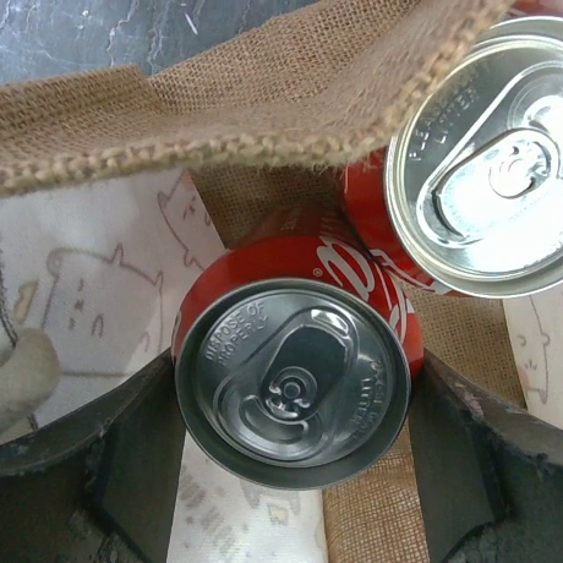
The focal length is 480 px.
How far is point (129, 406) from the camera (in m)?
0.096
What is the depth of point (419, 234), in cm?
9.7
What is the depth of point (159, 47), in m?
0.185
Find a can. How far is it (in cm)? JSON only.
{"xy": [296, 345], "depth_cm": 10.3}
